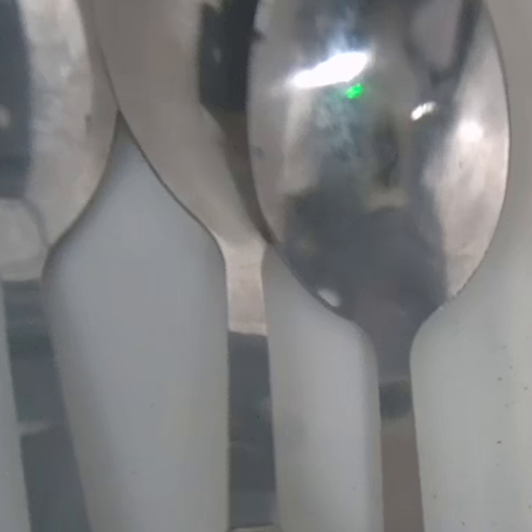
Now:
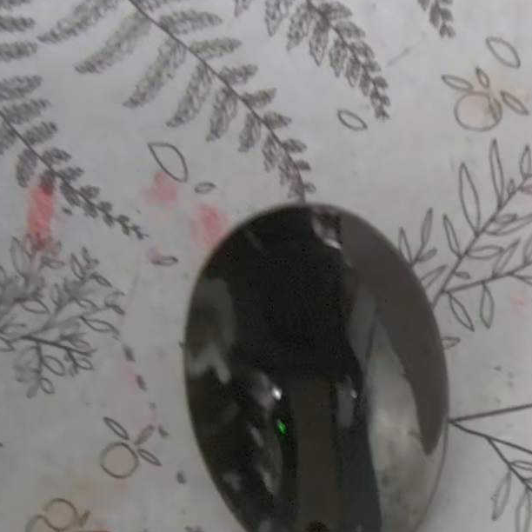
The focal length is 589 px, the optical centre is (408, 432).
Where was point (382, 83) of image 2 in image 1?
out of view
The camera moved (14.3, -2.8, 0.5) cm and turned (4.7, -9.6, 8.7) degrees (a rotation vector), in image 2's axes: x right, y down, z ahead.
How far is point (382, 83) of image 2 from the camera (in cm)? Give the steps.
In image 1: out of view, so can't triangulate
Depth by eye ~ 10.2 cm
